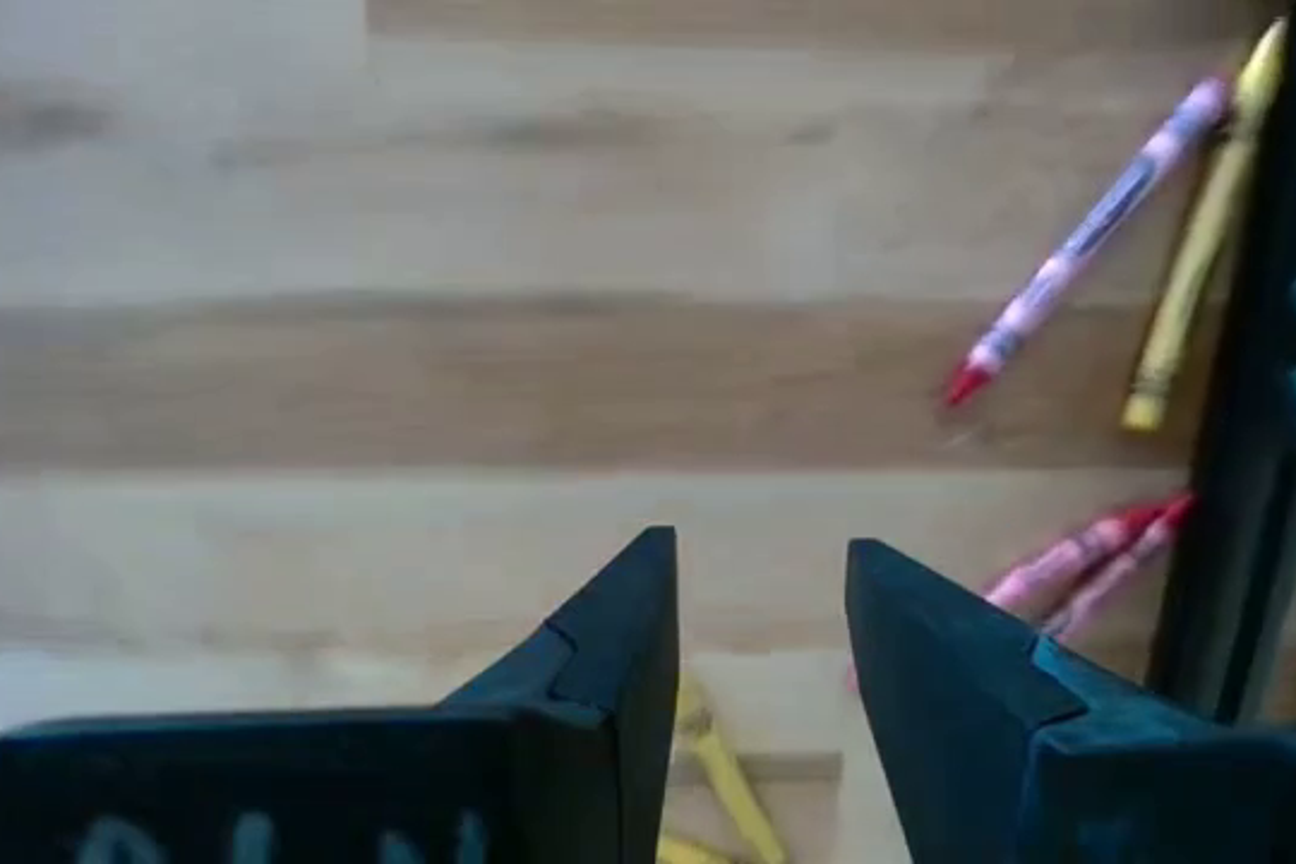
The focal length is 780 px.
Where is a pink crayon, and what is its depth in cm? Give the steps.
Pixel: (1203, 109)
Opposite edges: (947, 399), (1226, 82)
Apparent span = sqrt((1226 - 947)**2 + (399 - 82)**2) = 422 px
True span ~ 9.3 cm
Depth = focal length * true span / apparent span = 780 * 9.3 / 422 = 17.2 cm
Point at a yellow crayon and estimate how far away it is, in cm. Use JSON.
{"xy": [1261, 70], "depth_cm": 17.2}
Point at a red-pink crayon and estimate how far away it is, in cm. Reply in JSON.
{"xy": [1107, 584], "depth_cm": 21.1}
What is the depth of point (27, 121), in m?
0.162
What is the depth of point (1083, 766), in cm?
5.3
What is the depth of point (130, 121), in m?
0.163
